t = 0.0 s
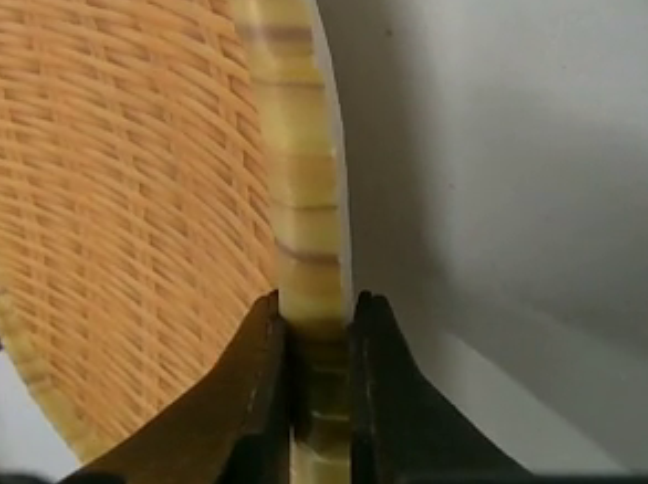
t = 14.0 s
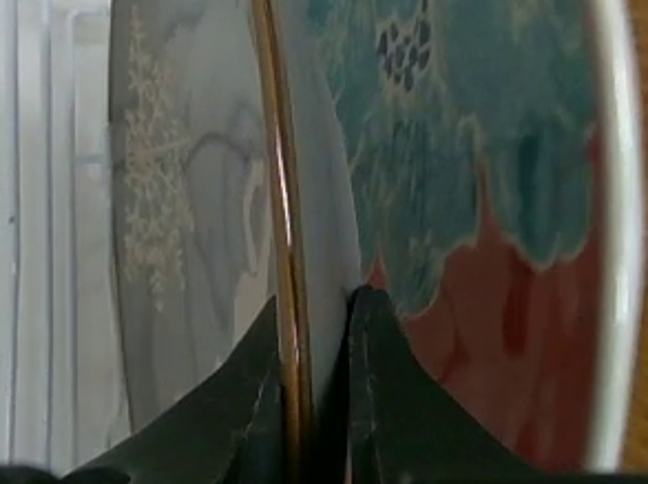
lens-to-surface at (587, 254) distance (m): 0.132
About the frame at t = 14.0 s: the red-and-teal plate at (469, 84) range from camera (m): 0.188
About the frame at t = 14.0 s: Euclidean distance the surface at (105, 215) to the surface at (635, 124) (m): 0.246
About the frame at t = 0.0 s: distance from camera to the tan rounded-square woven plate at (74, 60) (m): 0.205
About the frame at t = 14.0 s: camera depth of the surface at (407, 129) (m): 0.229
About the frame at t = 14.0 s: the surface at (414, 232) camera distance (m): 0.226
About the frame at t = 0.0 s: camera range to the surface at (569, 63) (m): 0.102
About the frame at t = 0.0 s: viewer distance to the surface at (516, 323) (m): 0.131
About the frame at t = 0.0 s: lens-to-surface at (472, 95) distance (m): 0.116
